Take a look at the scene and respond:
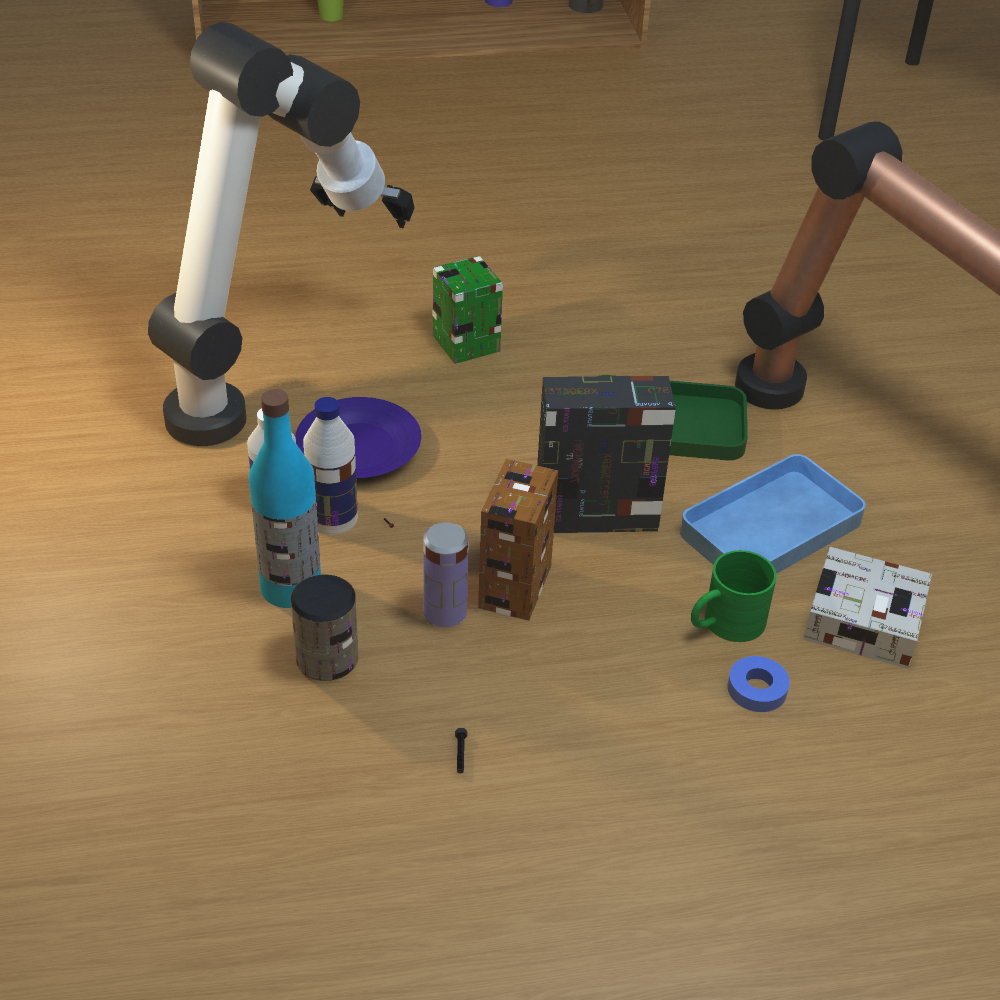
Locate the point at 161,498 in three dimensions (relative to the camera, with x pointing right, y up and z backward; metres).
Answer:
(-0.448, 0.002, -2.013)

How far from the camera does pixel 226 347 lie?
6.622 ft

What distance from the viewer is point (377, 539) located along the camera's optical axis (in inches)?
77.49

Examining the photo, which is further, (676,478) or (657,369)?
(657,369)

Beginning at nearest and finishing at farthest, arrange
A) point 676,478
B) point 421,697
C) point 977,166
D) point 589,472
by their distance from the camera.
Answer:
point 421,697, point 589,472, point 676,478, point 977,166

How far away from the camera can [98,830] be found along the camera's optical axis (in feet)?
5.335

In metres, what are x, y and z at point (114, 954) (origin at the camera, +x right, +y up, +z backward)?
(-0.384, -0.453, -1.518)

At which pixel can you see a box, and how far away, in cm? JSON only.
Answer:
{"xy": [467, 309], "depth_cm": 219.0}

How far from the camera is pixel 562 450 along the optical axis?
1.890 meters

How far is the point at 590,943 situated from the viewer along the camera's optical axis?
1544 millimetres

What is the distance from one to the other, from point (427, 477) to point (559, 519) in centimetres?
20.5

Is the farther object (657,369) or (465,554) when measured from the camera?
(657,369)

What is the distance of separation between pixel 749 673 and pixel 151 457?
85.7 cm

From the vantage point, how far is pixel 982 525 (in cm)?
202.4

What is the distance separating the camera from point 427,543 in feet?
5.827

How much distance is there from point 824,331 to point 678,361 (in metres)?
0.247

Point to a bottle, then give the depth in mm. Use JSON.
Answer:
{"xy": [332, 468], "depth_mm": 1896}

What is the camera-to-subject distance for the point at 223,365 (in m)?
2.031

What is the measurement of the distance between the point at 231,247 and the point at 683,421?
674 millimetres
